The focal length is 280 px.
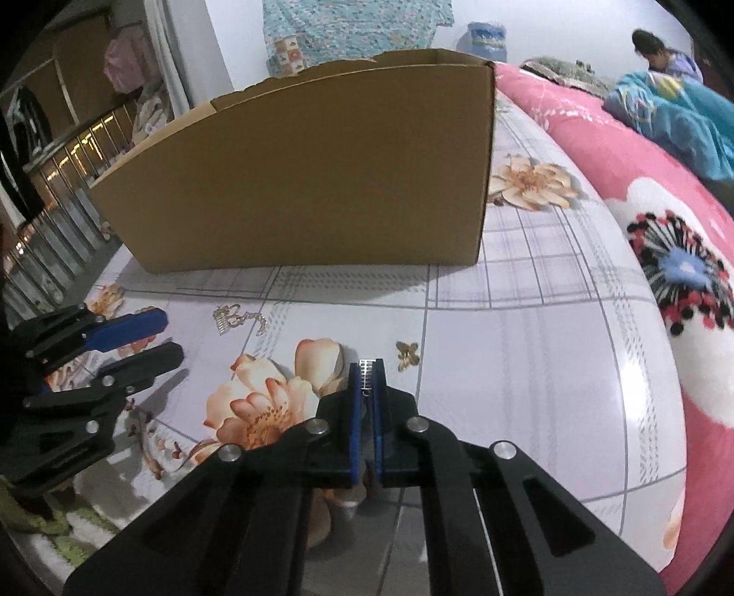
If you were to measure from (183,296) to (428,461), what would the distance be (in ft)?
0.70

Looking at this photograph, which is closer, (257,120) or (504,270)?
(257,120)

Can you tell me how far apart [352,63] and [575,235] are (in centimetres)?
27.5

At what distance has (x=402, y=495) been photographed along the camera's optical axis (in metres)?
0.10

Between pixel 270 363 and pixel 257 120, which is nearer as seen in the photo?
pixel 257 120

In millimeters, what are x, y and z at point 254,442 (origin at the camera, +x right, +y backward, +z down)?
(-54, -119, 69)

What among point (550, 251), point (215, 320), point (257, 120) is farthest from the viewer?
point (215, 320)

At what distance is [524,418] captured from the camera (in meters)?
0.10

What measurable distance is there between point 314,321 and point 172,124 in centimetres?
29.7

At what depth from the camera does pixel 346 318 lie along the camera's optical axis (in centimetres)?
15.5

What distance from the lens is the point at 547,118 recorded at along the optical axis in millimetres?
277

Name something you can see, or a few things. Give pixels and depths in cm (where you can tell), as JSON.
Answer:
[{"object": "pink flowered blanket", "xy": [664, 239]}, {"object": "small silver ribbed clip", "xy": [365, 372], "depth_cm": 11.9}, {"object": "small gold butterfly charm", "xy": [408, 353], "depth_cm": 13.5}, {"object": "cardboard box", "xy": [320, 174], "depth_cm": 12.3}, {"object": "chain", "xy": [236, 318]}]

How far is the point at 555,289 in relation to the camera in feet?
0.42

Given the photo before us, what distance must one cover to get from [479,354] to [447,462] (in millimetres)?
74

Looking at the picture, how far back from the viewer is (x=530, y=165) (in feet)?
0.66

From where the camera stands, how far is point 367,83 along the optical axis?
0.08 meters

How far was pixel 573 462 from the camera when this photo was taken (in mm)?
78

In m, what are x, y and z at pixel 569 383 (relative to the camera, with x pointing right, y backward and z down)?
(0.093, -0.099, 0.036)
